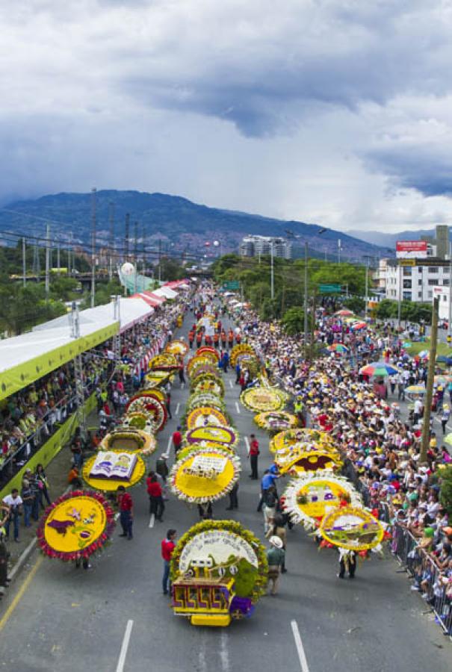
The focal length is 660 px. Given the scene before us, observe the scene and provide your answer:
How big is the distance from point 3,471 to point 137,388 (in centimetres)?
1711

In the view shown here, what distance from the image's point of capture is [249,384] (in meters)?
34.3

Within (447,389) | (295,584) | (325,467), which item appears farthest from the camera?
(447,389)

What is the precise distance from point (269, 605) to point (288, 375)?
24.5 metres

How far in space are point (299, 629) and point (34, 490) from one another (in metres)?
8.05

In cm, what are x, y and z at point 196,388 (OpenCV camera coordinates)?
(-128, 226, 2847)

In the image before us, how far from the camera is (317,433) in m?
21.0

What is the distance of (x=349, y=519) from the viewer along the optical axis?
1346 centimetres

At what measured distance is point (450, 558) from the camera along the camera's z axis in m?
12.0

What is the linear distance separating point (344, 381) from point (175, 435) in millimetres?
11929

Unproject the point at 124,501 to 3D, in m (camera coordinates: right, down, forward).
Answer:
(-2.37, 3.86, 15.46)

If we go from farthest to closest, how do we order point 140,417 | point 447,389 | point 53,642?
point 447,389 > point 140,417 > point 53,642

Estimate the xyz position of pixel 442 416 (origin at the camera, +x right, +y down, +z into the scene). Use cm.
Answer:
(956, 354, 2927)

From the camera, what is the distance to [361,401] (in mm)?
26547

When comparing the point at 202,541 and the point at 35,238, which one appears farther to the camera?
the point at 35,238

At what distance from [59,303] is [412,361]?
93.9 ft

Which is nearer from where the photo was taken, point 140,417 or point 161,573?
point 161,573

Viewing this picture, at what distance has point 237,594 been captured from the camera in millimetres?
11680

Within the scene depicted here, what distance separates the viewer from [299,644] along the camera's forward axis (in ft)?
36.2

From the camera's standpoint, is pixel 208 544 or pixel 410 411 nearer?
pixel 208 544

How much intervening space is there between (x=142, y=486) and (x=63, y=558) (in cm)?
669

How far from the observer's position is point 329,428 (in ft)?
77.8

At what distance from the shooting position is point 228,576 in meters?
11.6
